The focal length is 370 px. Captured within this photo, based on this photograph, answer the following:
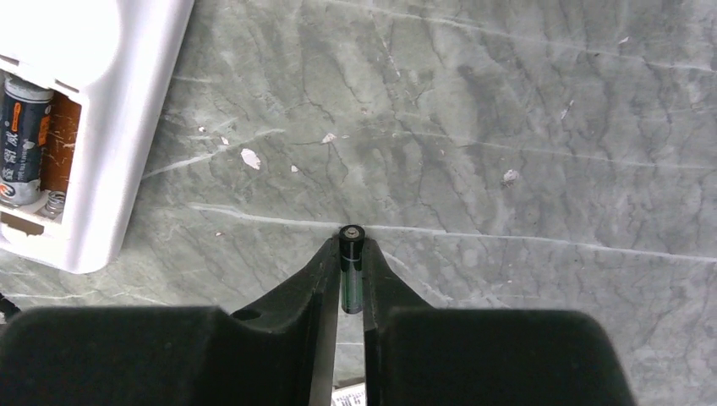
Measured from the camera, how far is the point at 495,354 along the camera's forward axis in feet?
0.101

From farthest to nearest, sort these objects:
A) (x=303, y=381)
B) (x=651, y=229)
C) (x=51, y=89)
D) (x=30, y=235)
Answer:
(x=651, y=229), (x=30, y=235), (x=51, y=89), (x=303, y=381)

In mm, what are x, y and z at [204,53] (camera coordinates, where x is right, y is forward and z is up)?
(-48, 110, 44)

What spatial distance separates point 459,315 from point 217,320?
2.2 cm

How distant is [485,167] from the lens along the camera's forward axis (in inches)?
5.27

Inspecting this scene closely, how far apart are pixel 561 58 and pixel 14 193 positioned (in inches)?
6.85

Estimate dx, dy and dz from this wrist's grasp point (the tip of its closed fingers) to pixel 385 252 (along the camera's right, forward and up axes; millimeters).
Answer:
(14, 6, -3)

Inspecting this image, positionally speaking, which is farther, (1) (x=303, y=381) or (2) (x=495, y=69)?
(2) (x=495, y=69)

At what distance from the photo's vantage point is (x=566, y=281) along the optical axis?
168mm

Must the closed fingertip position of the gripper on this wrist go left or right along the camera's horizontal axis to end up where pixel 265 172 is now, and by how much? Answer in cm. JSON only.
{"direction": "left", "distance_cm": 3.0}

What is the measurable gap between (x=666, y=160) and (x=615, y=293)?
71 mm

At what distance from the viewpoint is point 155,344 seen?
3.1cm

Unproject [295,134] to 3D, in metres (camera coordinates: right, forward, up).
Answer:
(-0.024, 0.125, 0.023)

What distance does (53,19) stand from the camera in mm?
86

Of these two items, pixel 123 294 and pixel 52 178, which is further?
pixel 123 294

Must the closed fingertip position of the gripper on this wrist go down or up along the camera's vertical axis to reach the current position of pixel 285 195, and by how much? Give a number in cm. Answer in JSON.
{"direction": "up", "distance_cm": 2.1}

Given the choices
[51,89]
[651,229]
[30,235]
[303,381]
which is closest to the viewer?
[303,381]

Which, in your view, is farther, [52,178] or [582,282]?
[582,282]

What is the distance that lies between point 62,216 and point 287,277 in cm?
8.2

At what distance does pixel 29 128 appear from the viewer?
0.102 m

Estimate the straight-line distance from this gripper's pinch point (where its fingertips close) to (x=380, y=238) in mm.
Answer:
13

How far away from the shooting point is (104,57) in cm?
9.1

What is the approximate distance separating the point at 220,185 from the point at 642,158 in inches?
6.14

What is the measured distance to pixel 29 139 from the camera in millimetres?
104

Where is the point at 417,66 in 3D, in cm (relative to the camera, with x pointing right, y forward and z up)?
(1.6, 11.4, 4.2)

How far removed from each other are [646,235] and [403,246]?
104mm

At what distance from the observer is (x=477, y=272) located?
0.535 ft
